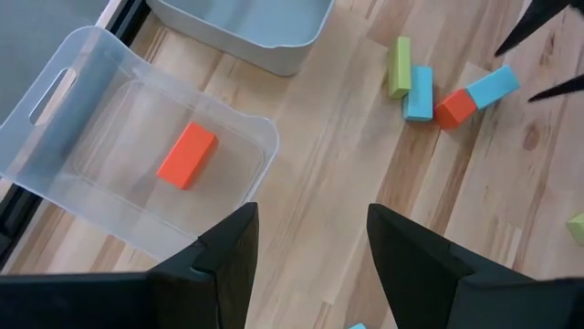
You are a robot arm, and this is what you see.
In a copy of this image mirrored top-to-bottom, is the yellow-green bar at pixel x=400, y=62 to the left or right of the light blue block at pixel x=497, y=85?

Left.

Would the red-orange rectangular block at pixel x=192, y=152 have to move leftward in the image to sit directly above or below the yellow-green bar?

No.

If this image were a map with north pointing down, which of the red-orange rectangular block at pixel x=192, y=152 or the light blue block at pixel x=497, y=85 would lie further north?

The red-orange rectangular block.

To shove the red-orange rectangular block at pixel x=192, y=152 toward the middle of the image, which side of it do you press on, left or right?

Left.

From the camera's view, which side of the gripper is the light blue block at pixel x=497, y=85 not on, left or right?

Left.

